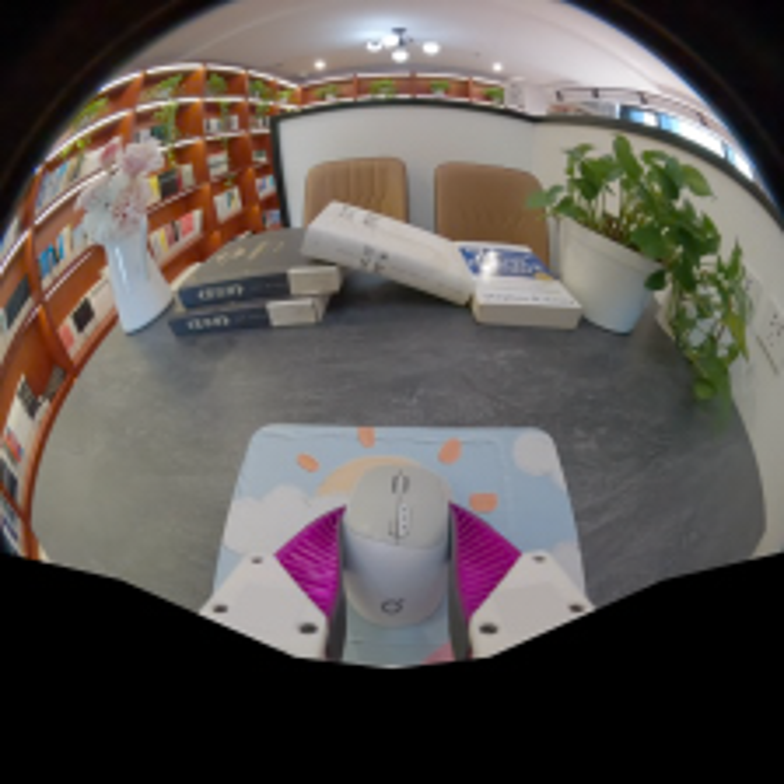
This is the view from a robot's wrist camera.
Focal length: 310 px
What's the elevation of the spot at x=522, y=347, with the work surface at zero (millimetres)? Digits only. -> 0
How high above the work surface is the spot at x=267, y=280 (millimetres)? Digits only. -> 56
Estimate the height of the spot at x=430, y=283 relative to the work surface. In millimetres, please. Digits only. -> 35
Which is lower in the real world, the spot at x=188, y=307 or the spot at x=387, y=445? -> spot at x=387, y=445
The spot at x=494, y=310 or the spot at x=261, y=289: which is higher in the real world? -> spot at x=261, y=289
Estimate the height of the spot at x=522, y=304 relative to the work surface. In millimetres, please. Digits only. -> 29
